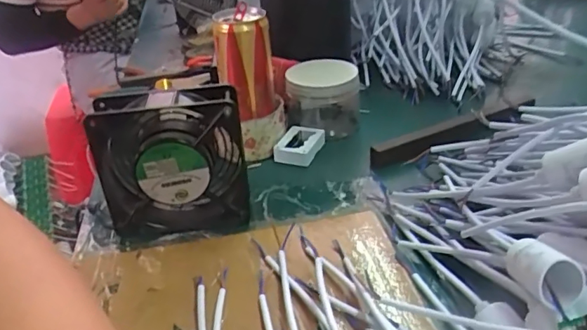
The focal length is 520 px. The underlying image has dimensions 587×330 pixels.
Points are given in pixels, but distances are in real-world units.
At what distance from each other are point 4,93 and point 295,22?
1.42 m

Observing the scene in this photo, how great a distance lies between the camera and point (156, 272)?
0.44 metres

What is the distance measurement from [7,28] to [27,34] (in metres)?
0.04

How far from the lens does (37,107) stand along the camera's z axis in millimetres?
1850

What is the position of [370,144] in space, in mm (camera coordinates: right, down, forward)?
(81, -22, 546)

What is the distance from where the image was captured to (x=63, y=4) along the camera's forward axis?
1.22 meters

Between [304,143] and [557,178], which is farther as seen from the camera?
[304,143]

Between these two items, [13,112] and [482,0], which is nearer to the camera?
[482,0]

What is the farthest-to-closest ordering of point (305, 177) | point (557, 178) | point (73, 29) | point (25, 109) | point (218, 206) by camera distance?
point (25, 109)
point (73, 29)
point (305, 177)
point (218, 206)
point (557, 178)

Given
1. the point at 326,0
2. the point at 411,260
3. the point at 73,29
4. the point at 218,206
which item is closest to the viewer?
the point at 411,260

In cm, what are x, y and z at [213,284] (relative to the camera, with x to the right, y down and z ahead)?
(-6.2, 9.2, 39.9)

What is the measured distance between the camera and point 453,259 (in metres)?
0.38

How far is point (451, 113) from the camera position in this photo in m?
0.60

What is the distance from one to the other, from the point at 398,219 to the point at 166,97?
22.1 cm

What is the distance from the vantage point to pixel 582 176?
30.1 cm

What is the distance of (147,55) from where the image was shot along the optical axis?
923 mm

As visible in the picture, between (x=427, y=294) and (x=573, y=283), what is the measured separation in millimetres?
111

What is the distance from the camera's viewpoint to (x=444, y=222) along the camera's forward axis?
0.40m

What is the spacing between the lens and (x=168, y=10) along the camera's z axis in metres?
1.22

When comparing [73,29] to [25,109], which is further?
[25,109]

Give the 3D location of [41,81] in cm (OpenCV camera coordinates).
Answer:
(-87.8, -29.0, 179.9)

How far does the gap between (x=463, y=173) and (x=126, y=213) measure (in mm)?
316

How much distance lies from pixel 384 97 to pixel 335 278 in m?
0.34
